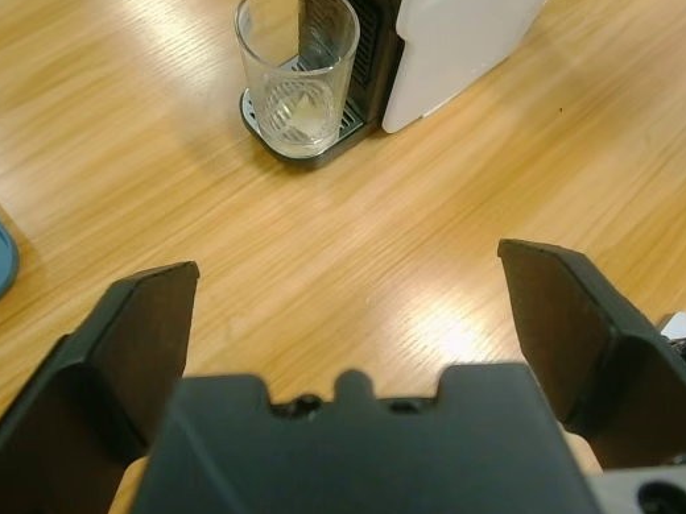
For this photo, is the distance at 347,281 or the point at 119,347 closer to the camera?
the point at 119,347
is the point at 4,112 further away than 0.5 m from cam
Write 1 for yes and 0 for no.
0
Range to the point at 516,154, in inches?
14.4 in
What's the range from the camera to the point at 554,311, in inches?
3.6 in
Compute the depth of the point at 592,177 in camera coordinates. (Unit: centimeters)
36.8 cm
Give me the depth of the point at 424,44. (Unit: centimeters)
26.7 cm
